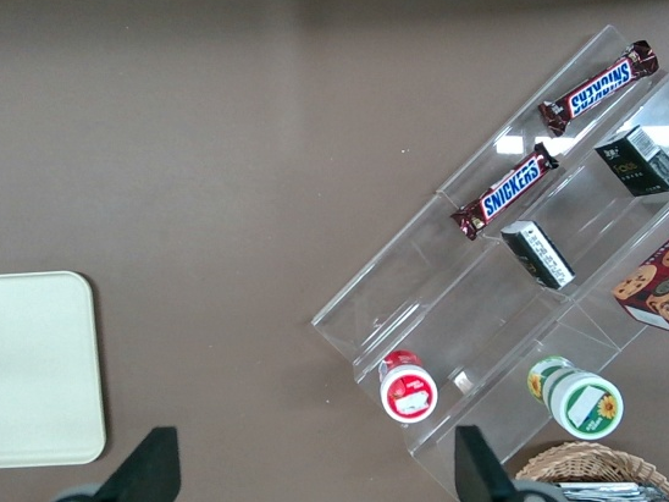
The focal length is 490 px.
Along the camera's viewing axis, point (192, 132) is 0.606 m out.
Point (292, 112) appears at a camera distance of 0.603 m.
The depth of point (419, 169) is 0.606 m.
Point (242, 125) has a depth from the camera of 0.605 m.
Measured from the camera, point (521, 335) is 0.591 m away.
